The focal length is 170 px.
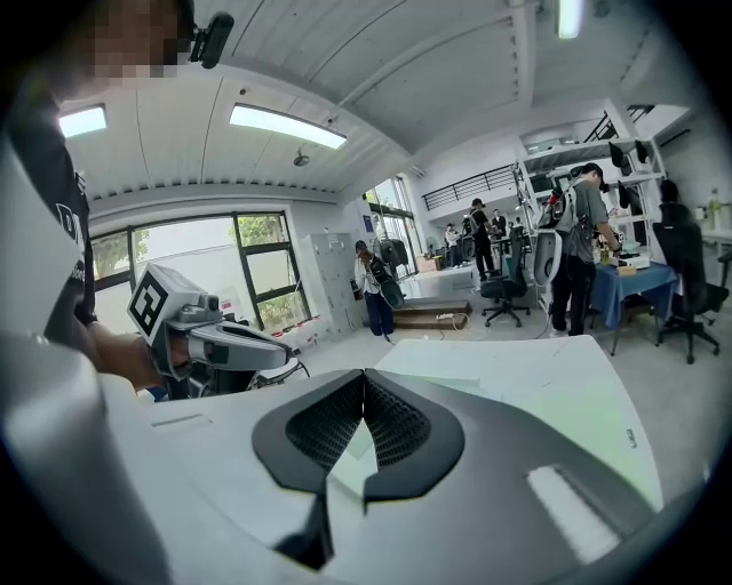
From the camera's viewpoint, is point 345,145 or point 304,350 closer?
point 345,145

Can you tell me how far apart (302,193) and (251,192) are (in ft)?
3.253

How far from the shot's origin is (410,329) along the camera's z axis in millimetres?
2564

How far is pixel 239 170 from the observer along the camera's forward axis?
1800 mm

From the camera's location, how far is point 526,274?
8.500 feet

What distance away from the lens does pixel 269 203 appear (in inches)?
101.15

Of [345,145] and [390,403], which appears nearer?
[390,403]

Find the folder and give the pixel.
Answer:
(572, 423)

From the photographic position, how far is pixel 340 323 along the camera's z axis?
2.901 meters

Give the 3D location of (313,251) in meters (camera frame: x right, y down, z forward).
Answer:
(-0.866, -0.547, 2.659)

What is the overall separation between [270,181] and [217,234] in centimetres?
122.4

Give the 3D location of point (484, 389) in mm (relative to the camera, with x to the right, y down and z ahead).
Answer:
(277, 246, 327)

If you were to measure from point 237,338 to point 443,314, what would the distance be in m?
2.666

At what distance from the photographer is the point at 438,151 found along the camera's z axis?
87.35 inches

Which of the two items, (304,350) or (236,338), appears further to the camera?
(304,350)

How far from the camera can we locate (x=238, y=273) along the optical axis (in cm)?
238.9

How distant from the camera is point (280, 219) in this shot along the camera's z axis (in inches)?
118.30

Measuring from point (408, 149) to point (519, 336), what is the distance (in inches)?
117.93
